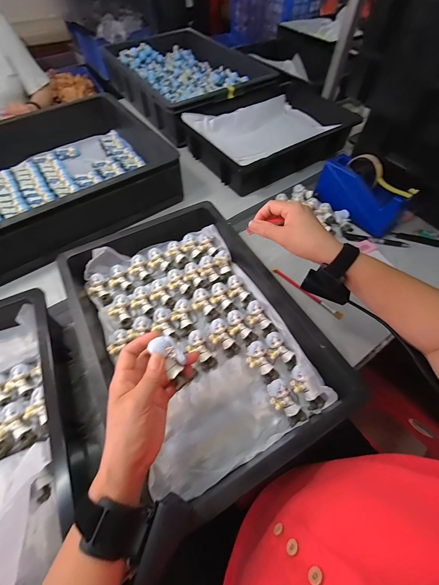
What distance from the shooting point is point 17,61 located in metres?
0.840

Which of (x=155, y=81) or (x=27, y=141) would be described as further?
(x=155, y=81)

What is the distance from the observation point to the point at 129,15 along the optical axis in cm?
147.1

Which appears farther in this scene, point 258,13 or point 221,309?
point 258,13

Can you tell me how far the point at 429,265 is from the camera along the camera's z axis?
502 mm

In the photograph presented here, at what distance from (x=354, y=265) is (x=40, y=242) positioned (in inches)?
24.20

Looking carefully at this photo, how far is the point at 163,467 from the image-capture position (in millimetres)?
332

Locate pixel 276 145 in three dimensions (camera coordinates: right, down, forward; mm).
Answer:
(170, -438, 752)

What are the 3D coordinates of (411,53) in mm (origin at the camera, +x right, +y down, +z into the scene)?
(321, -400, 422)

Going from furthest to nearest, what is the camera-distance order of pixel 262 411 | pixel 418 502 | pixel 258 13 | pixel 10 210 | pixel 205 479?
pixel 258 13 > pixel 10 210 > pixel 262 411 > pixel 205 479 > pixel 418 502

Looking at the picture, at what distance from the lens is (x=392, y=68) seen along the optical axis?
0.462 m

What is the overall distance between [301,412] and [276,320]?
0.142 metres

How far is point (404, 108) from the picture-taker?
474 millimetres

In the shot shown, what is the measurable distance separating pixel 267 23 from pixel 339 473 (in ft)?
8.288

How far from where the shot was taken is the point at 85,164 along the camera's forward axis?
69.5cm

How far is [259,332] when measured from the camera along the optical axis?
0.437 metres

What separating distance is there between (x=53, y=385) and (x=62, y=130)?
0.754m

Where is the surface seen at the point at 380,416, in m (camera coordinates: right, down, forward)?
(0.466, 0.361, 0.731)

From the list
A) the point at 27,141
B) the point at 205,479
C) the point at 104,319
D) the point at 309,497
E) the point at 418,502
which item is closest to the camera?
the point at 418,502

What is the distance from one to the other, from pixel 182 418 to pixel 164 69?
1115mm

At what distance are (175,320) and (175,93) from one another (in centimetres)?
80.4

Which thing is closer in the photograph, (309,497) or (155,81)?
(309,497)

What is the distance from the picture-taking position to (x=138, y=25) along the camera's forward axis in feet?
4.981
